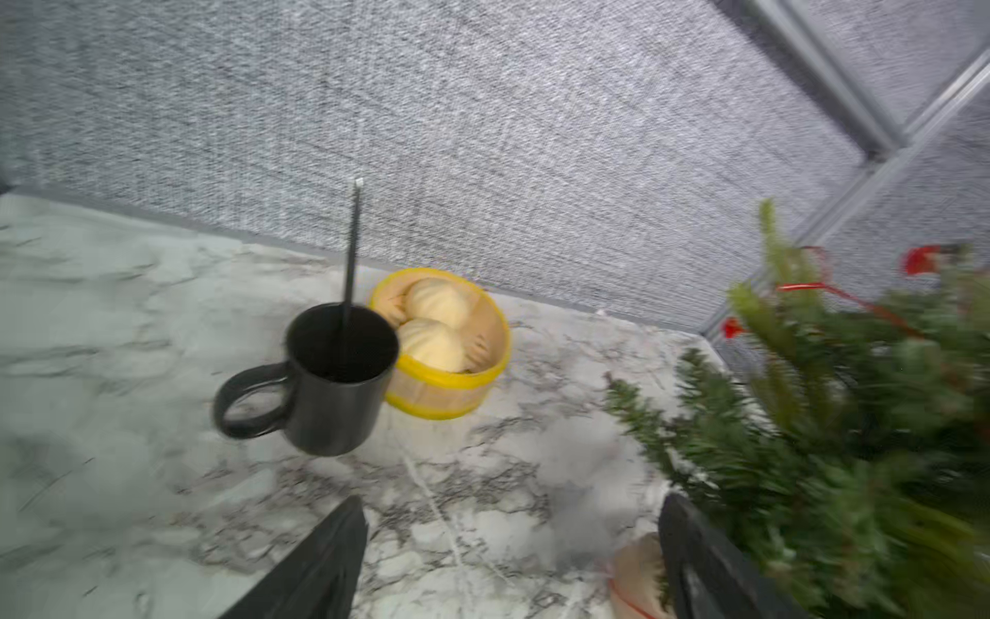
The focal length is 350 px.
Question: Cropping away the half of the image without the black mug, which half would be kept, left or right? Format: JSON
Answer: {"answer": "left"}

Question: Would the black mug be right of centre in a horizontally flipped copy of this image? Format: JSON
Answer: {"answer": "yes"}

